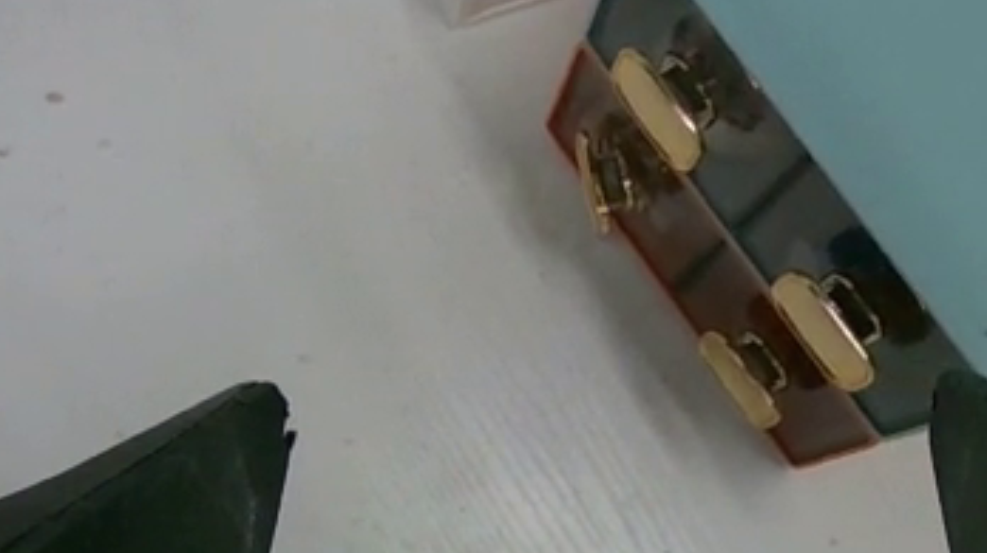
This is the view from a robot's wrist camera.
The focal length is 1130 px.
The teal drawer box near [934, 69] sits 200mm from the gripper's fingertips.
